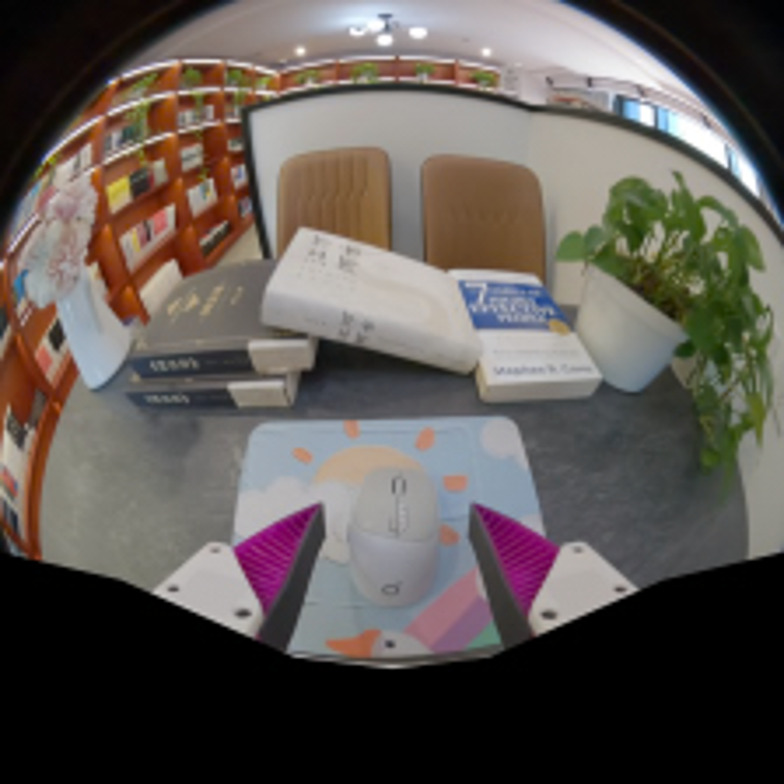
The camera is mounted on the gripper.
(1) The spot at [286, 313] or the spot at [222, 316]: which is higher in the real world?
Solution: The spot at [286, 313]
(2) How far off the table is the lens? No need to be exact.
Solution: 24 cm
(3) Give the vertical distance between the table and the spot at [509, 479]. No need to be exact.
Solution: 0 cm
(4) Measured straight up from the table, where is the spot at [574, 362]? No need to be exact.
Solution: 3 cm
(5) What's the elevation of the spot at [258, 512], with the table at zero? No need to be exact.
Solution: 0 cm
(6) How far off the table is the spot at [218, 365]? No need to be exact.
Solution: 4 cm
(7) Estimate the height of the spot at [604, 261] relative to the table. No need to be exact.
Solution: 14 cm
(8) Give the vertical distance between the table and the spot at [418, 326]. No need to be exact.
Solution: 6 cm
